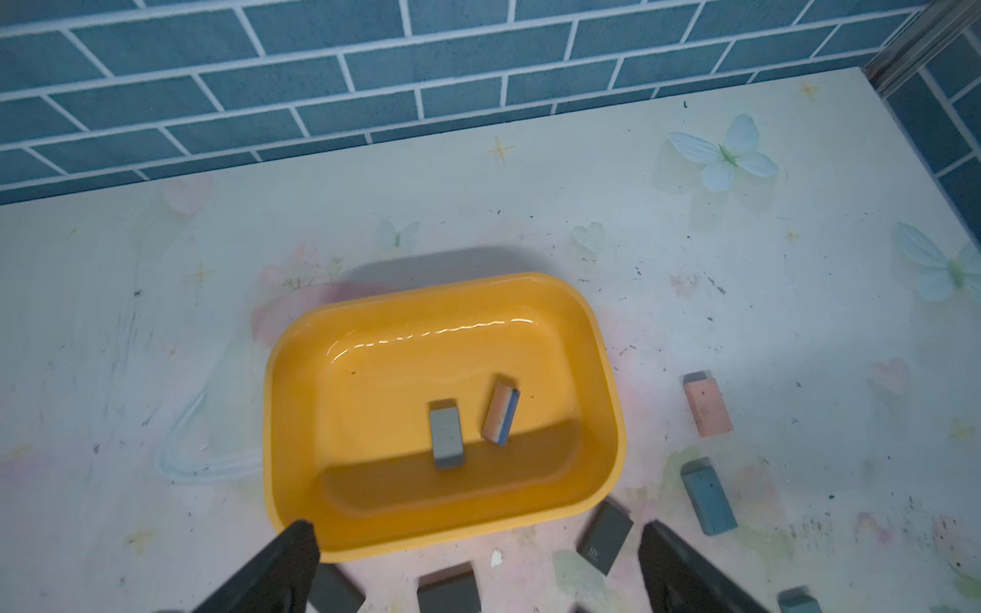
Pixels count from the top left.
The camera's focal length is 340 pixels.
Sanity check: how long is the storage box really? About 24.1 cm
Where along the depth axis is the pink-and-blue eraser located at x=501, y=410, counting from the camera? About 27.9 cm
